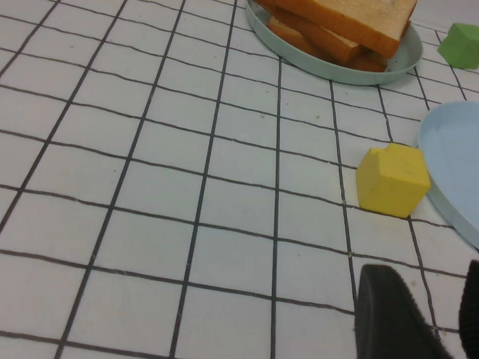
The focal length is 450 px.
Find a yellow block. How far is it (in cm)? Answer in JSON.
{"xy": [391, 179], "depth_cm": 29.9}
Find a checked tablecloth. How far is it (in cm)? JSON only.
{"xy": [133, 199], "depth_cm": 27.1}
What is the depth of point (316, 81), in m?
0.431
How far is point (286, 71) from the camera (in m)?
0.428
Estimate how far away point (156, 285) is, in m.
0.235
